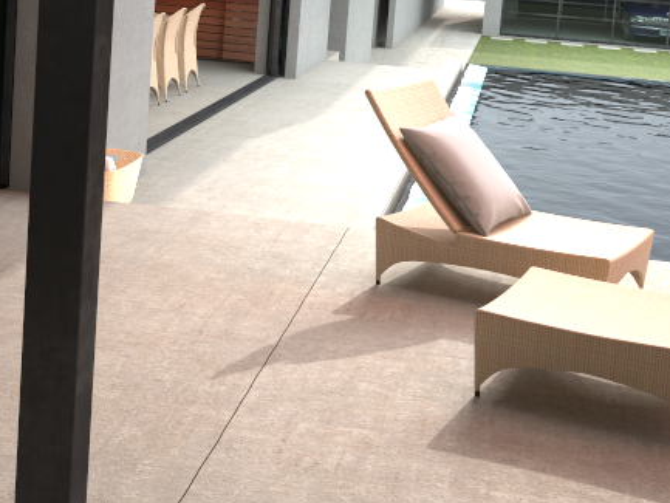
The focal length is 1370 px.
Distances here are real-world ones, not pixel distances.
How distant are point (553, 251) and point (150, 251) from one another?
5.92 feet

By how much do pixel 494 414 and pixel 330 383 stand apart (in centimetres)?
56

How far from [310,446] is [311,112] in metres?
8.83

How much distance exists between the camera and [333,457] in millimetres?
4052

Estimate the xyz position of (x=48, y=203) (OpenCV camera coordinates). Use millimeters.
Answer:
(-597, -100, 2846)

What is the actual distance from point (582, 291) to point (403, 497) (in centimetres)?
145

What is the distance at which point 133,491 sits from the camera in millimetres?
3716

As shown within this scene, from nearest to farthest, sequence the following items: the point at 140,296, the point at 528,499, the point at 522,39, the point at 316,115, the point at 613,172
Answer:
the point at 528,499, the point at 140,296, the point at 613,172, the point at 316,115, the point at 522,39

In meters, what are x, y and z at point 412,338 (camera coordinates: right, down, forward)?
(0.29, 0.32, 5.21)

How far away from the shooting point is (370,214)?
8.64m

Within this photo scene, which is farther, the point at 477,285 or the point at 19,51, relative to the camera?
the point at 19,51

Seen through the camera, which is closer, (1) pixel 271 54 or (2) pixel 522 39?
(1) pixel 271 54

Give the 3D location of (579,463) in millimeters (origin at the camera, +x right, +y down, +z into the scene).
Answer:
(719, 617, 4164)

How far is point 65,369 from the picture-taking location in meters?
2.93

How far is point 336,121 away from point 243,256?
20.5ft

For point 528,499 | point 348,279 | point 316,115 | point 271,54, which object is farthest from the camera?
point 271,54

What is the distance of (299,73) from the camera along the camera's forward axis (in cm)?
1535

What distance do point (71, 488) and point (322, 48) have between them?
46.8 feet

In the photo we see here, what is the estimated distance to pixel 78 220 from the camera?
2845mm

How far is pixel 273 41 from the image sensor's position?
1504 cm

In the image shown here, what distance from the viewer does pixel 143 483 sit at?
3.77 meters

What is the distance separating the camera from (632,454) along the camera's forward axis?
4.27 meters
